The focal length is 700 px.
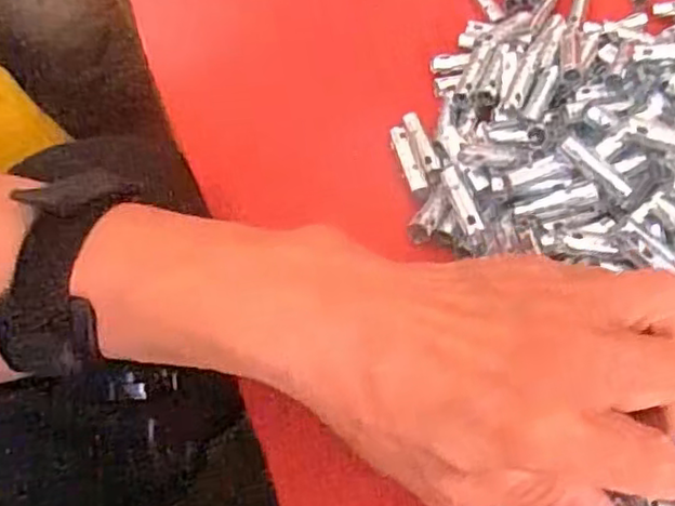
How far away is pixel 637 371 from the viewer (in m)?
0.212

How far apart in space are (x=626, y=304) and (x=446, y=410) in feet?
0.239

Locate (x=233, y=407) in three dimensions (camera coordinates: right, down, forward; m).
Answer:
(-0.063, 0.100, 0.487)

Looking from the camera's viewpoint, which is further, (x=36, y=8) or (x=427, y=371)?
(x=36, y=8)

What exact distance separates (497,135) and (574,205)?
59mm

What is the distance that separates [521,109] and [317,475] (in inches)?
7.47

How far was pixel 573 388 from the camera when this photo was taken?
0.199 meters

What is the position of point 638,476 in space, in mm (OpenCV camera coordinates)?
(95, 70, 211)

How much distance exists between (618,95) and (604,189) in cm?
5.7

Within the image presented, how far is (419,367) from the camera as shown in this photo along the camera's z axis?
0.214 metres

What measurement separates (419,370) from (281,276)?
0.182ft

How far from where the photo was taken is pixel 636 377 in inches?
8.33

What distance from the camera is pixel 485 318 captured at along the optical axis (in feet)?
0.718

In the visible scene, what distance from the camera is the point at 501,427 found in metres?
0.201

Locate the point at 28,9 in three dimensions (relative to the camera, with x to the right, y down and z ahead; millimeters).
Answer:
(-324, -265, 809)

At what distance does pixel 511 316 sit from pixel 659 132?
13.7 centimetres

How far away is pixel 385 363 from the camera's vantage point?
216 millimetres

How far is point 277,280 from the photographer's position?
0.770 ft

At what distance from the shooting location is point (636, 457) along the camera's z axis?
209 mm
